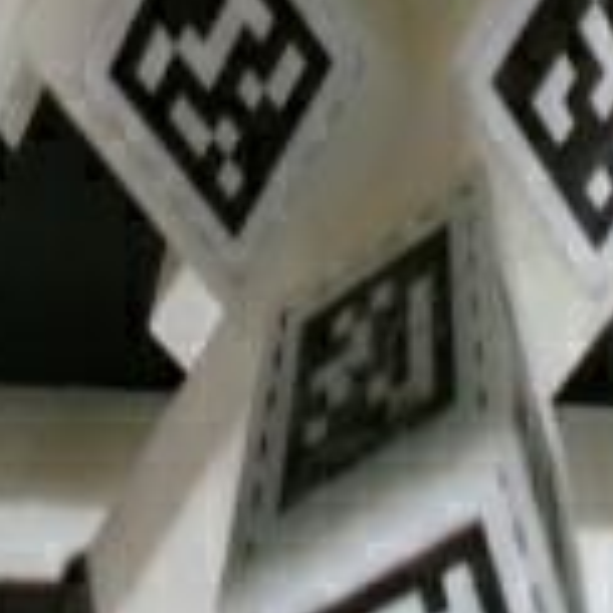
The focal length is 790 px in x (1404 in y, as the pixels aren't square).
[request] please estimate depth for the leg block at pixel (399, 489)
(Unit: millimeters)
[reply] around 79 mm
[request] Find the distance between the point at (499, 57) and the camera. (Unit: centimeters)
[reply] around 9.9 cm
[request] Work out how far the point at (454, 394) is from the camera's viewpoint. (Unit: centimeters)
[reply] around 8.1 cm
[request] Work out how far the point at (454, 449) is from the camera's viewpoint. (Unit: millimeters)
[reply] around 77 mm
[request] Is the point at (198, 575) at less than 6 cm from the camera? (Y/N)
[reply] N
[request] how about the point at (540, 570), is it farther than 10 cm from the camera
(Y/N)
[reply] N
